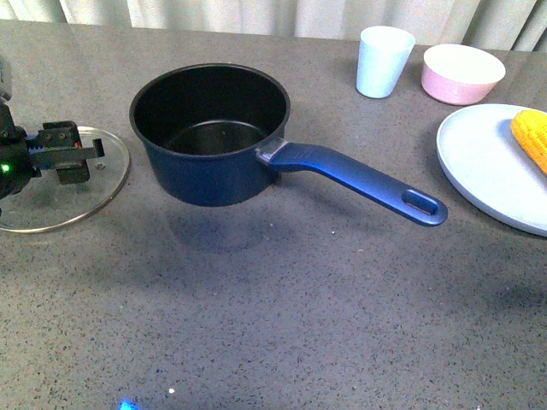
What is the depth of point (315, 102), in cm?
52.5
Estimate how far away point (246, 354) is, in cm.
28.3
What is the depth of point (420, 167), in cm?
43.6
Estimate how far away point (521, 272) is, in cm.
34.5
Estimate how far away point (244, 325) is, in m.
0.301
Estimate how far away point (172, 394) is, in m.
0.266
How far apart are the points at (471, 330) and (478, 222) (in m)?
0.134
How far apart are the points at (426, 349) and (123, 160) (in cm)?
39.7
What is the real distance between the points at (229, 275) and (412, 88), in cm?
44.9
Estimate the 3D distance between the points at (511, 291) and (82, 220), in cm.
45.1
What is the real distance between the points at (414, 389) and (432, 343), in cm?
4.4
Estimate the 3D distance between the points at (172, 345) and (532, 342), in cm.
31.9
